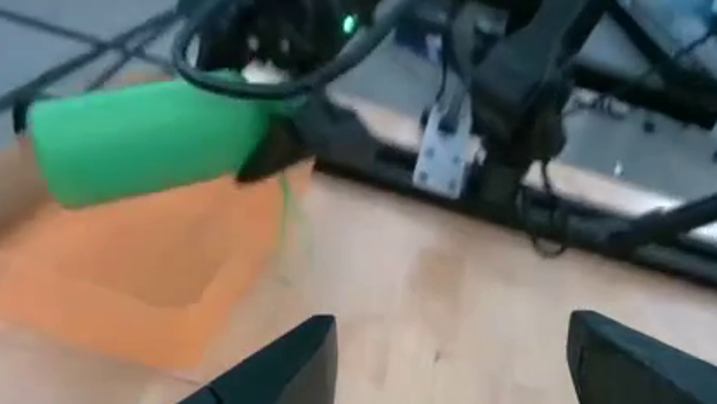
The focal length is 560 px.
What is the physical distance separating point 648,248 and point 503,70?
24.7 centimetres

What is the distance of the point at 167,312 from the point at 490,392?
0.229 metres

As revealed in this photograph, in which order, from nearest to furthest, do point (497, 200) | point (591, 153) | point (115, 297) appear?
point (115, 297)
point (497, 200)
point (591, 153)

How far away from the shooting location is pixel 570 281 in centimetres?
51.7

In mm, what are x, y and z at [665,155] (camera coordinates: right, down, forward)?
(1630, -250, 2866)

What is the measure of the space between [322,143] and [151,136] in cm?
9.6

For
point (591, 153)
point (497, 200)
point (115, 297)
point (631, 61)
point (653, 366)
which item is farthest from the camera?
point (591, 153)

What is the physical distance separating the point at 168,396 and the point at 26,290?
102mm

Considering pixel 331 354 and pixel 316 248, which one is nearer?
pixel 331 354

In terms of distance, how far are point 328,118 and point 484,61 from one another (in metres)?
0.226

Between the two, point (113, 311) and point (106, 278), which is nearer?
point (113, 311)

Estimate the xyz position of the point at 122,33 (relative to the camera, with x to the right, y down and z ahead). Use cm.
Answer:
(-107.0, -76.2, 267.5)

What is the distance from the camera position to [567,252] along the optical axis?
55.5cm

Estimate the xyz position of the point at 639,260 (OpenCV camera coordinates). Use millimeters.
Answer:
(290, 60, 553)

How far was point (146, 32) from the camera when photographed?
9.002 ft

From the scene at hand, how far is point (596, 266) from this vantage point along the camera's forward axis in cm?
54.6

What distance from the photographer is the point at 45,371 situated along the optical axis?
0.346m

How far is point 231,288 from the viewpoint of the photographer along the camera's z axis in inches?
15.62

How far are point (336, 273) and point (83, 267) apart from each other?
0.616 feet

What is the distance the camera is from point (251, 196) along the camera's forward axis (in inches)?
20.63

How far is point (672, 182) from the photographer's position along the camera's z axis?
263.0cm

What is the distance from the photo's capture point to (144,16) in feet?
9.463

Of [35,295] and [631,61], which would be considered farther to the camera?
[631,61]
